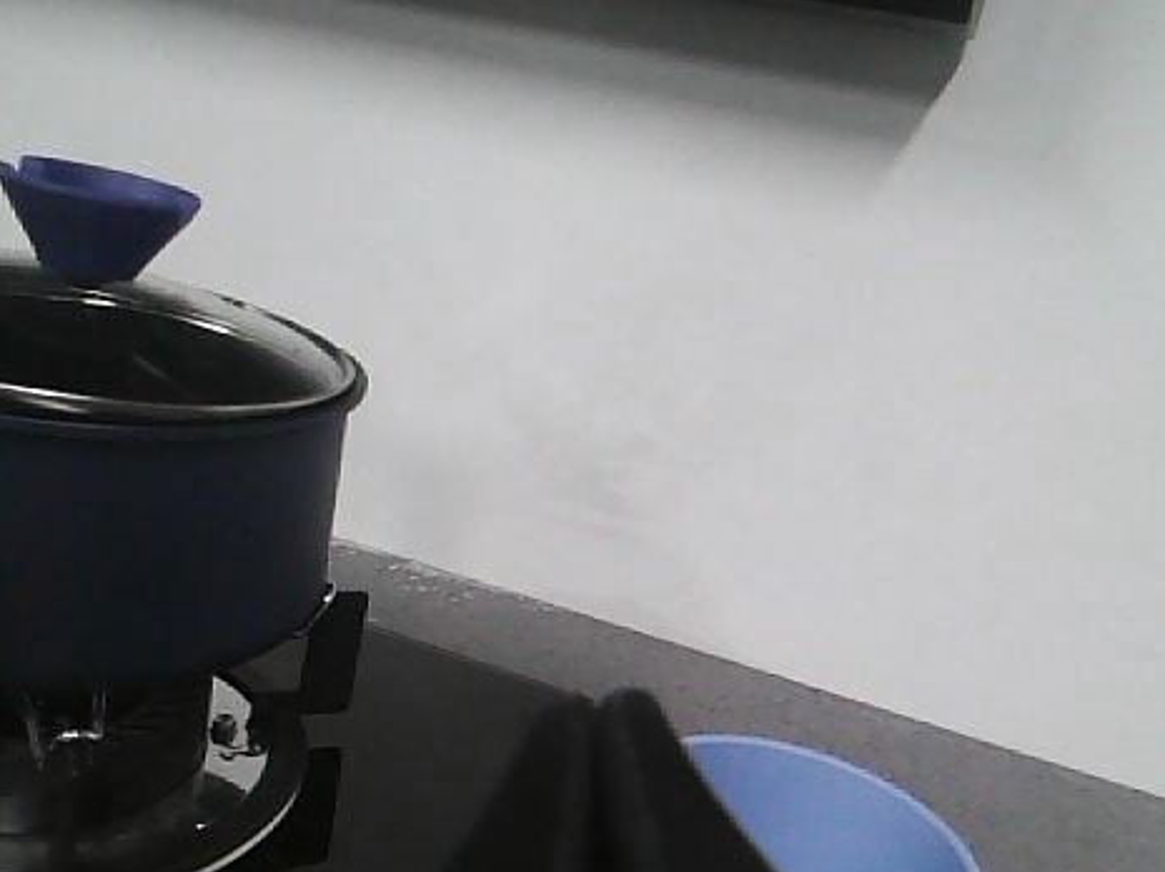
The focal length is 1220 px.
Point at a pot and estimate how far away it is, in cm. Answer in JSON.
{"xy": [68, 457], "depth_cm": 29.0}
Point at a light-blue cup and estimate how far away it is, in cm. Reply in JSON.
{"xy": [875, 863], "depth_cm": 31.6}
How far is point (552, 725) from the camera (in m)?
0.104
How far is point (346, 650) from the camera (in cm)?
44.7
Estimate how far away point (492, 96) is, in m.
0.597
